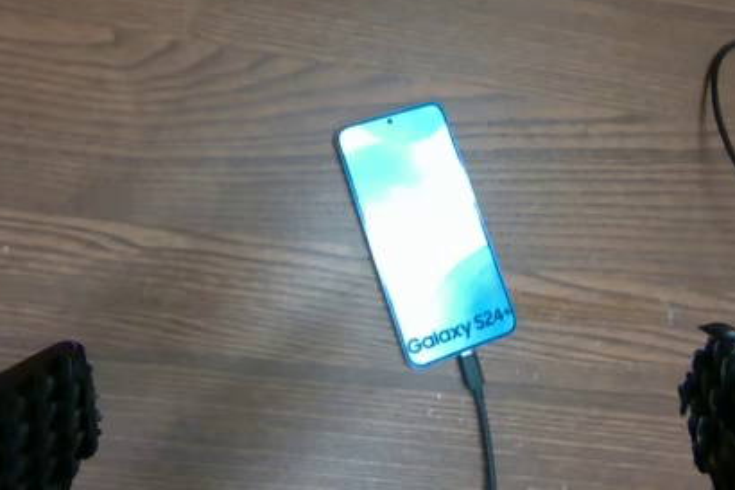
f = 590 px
Input: Would you mind estimating how wide the phone at (415, 200) is?
Output: Maybe 7.3cm.
Input: What does the phone at (415, 200) measure lengthwise?
Output: 15.6cm or so.
Input: I want to know how far the phone at (415, 200) is from the camera.
Output: The camera is 37.5cm from the phone at (415, 200).
